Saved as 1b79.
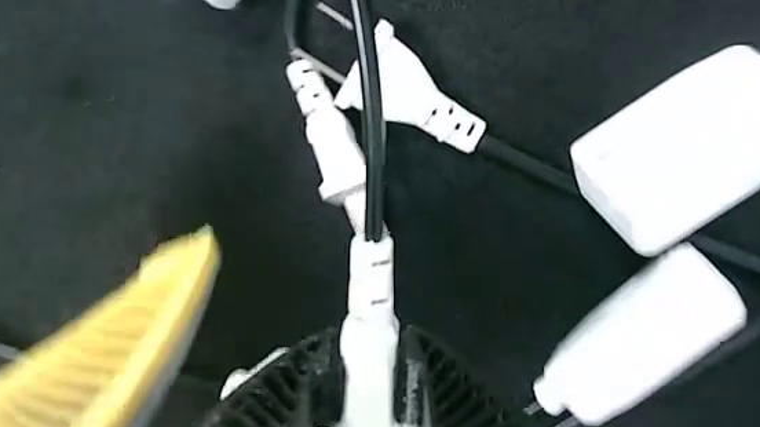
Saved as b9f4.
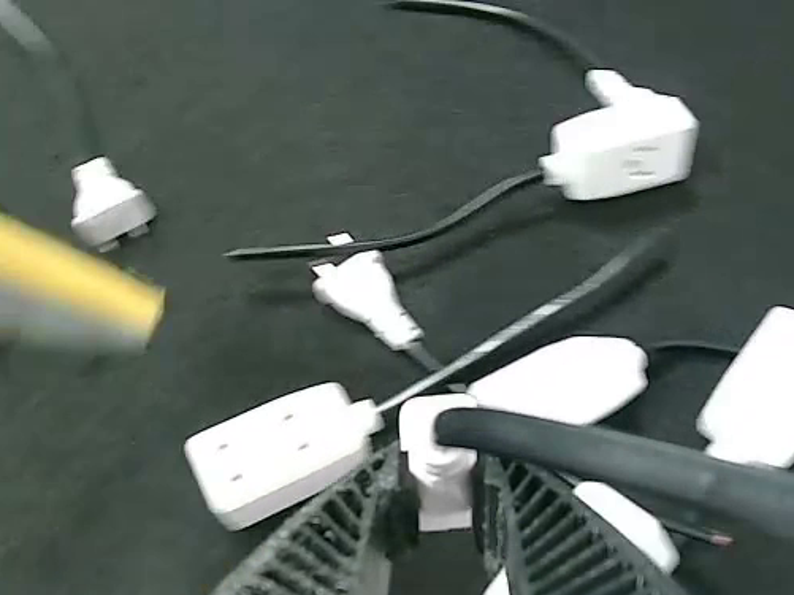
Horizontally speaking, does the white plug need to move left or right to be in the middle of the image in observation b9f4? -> right
